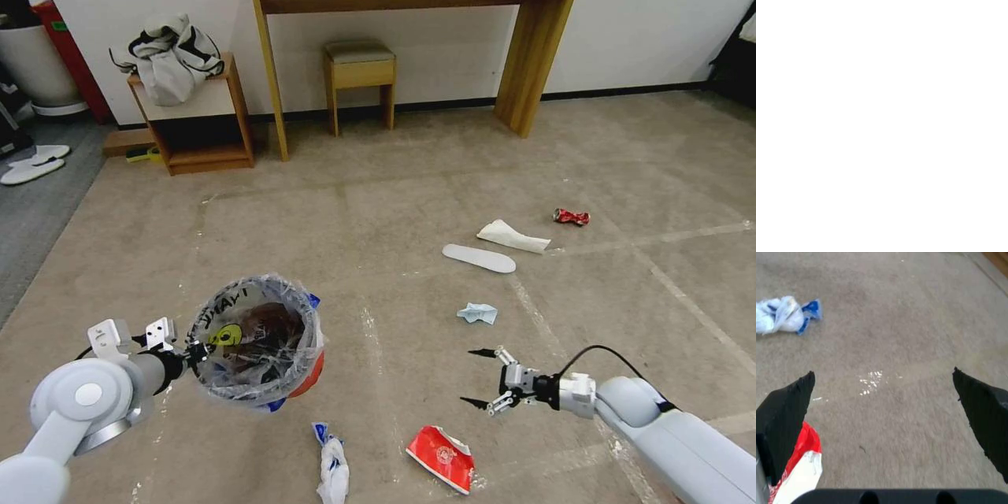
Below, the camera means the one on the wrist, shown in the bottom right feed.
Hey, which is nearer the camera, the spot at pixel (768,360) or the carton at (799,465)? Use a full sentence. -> In the depth comparison of the spot at pixel (768,360) and the carton at (799,465), the closer one is the carton at (799,465).
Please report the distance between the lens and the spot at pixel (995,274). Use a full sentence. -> The distance between the lens and the spot at pixel (995,274) is 109.2 centimetres.
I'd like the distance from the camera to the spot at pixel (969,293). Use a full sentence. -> Measured from the camera, the spot at pixel (969,293) is 82.9 centimetres away.
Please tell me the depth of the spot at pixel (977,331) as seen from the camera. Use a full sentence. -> The range from the camera to the spot at pixel (977,331) is 67.1 centimetres.
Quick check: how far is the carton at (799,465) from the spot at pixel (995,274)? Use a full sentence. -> The real-world distance between the carton at (799,465) and the spot at pixel (995,274) is approximately 131.5 centimetres.
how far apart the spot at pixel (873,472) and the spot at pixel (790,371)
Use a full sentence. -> distance from the spot at pixel (873,472) to the spot at pixel (790,371) is roughly 21.6 centimetres
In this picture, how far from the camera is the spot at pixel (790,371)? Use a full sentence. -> The spot at pixel (790,371) sits 33.0 centimetres from the camera.
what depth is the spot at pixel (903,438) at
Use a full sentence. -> The camera sees the spot at pixel (903,438) at a depth of 34.5 centimetres.
